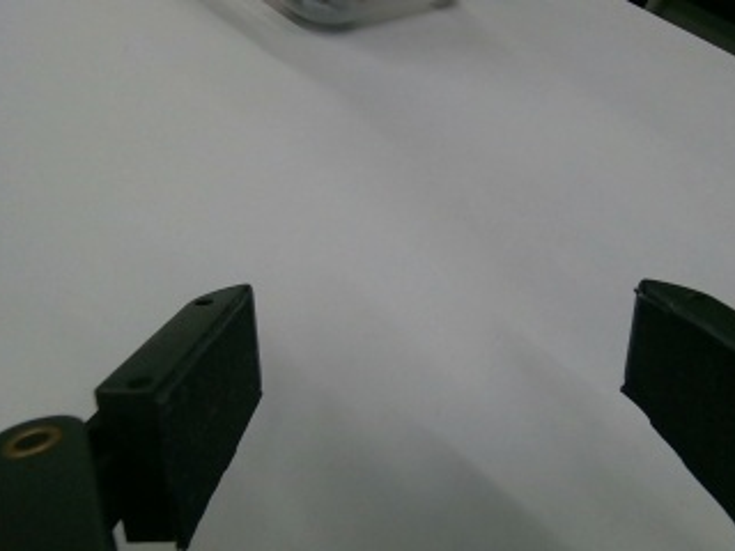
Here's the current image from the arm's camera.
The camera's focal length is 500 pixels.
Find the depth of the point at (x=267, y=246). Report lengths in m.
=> about 0.157 meters
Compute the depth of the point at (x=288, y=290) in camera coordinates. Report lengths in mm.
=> about 148 millimeters
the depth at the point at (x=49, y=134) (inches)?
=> about 6.8 inches
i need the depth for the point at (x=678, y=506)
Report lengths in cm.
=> about 12.7 centimeters
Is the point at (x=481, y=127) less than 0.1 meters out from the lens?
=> no
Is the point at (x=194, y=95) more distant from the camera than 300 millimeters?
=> no
